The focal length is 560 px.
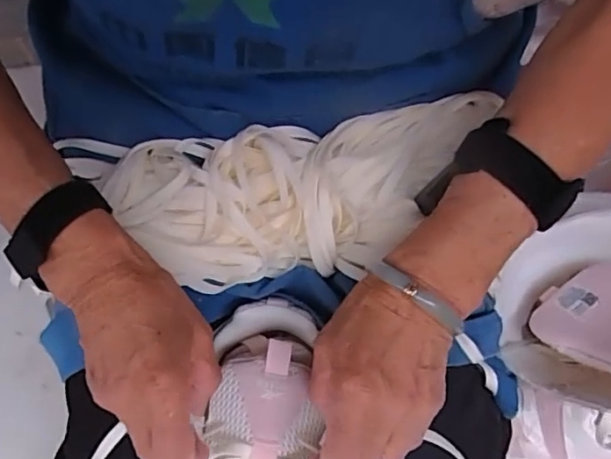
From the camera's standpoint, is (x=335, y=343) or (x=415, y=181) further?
(x=415, y=181)

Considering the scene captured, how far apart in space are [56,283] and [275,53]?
0.182 meters

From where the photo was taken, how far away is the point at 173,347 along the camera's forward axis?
0.302 metres

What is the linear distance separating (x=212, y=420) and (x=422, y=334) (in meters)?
0.147

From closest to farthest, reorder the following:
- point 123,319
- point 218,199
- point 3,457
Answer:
point 123,319 < point 218,199 < point 3,457

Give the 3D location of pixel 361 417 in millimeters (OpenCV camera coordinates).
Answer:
(29, 98, 291)

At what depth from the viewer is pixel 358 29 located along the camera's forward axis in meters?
0.326

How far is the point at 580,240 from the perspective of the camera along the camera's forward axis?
1.616 ft

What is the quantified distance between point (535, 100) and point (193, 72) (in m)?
0.195

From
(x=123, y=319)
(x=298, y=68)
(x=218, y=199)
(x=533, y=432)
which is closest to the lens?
(x=123, y=319)

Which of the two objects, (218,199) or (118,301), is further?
(218,199)

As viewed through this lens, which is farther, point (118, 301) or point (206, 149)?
point (206, 149)

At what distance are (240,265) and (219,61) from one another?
141 millimetres

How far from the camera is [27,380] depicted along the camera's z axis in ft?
2.435

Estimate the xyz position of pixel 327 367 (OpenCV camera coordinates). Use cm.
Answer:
(1.3, 8.0, 32.5)

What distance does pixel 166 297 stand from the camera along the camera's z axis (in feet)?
1.032

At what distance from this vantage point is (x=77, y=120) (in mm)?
416

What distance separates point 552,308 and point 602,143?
186 millimetres

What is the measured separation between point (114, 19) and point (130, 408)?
218 millimetres

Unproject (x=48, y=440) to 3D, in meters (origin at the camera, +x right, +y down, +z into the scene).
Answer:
(-0.345, 0.283, 0.722)

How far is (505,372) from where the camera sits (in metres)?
0.404

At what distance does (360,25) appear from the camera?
1.063ft

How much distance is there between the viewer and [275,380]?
354 mm
